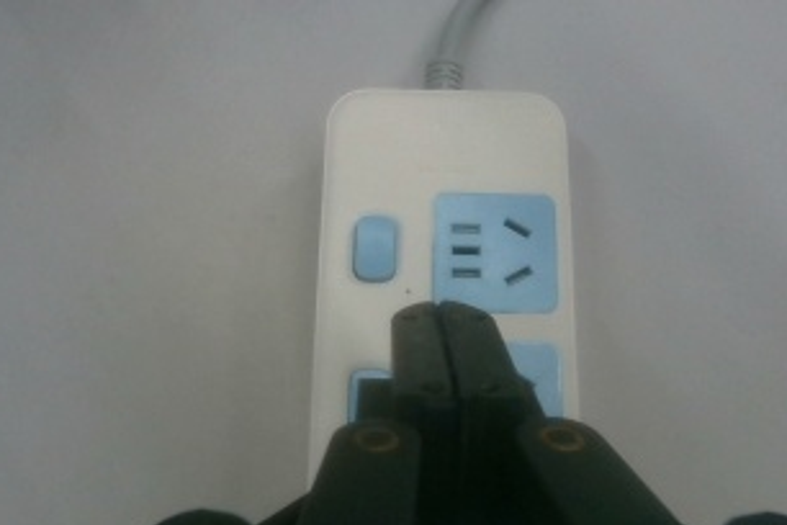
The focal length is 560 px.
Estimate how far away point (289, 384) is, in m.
0.177
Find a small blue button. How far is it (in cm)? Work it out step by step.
Location: (374, 227)
Edges: (375, 217), (375, 281)
Size in pixels = 281 - 217 = 64 px
Actual size: about 1.8 cm
Distance from the camera = focal length * actual size / size in pixels = 560 * 1.8 / 64 = 15.8 cm
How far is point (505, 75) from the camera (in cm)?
19.8
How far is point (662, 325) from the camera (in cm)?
18.0
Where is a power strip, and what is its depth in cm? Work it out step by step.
Location: (446, 176)
Edges: (320, 284), (572, 284)
Size in pixels = 572 - 320 = 252 px
Actual size: about 6.9 cm
Distance from the camera = focal length * actual size / size in pixels = 560 * 6.9 / 252 = 15.3 cm
